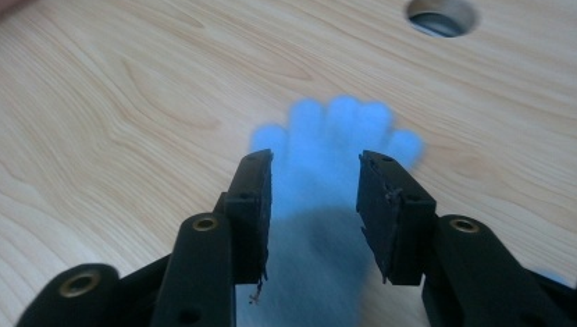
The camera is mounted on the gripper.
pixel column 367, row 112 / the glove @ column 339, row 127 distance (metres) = 0.017
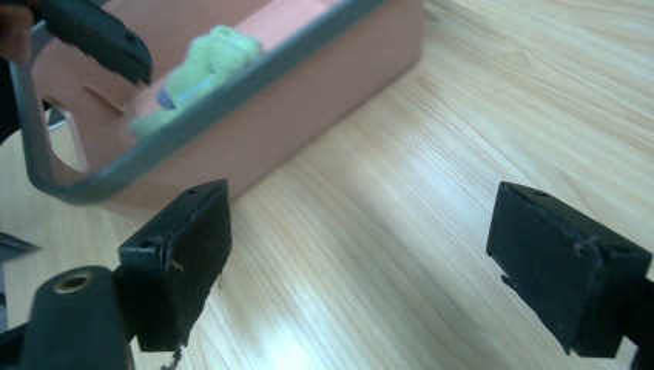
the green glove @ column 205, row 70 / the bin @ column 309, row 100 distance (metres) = 0.092
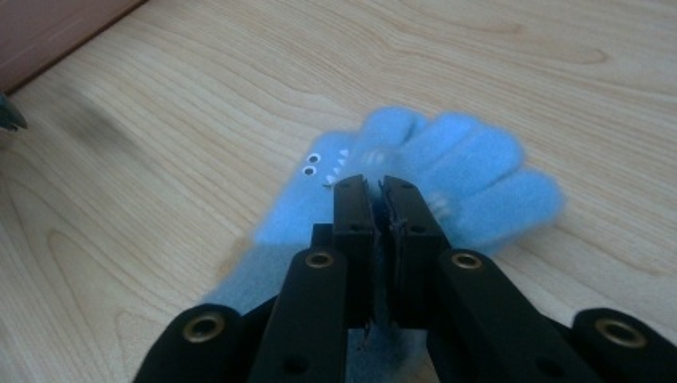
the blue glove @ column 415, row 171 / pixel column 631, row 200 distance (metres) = 0.084
